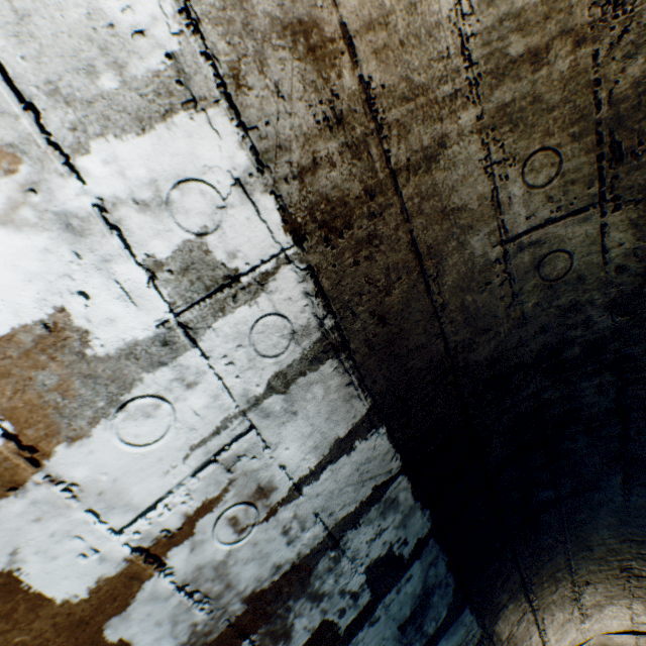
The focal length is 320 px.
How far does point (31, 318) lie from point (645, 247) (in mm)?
1665

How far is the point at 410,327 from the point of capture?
3.38 ft

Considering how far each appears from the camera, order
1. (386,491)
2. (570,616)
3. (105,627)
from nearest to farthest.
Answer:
(105,627) → (386,491) → (570,616)

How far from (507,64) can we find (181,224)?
973 millimetres

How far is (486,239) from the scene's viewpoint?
1.06 meters

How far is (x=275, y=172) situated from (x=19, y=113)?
1.43ft

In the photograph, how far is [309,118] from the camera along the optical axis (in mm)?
756

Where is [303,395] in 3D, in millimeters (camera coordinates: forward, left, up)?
(869, 53, -194)

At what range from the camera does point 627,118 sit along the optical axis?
917mm

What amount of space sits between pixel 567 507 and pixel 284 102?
2.21m

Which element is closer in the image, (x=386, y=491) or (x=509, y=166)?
(x=509, y=166)

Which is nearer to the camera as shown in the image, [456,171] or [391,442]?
[456,171]

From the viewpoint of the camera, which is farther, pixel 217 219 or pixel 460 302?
pixel 460 302

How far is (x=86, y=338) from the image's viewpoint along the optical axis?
60 cm

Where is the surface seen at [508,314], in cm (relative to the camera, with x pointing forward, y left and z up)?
(118, -68, 3)

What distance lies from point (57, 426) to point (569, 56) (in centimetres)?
150

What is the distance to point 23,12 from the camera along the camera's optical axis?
50 cm

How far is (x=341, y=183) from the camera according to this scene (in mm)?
826

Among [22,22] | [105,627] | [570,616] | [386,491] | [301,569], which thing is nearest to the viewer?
[22,22]

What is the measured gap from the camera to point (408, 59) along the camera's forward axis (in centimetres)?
83

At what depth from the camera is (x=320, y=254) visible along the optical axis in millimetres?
832

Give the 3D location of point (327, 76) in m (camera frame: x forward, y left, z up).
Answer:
(0.76, -0.01, 0.58)

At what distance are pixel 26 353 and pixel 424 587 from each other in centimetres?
157
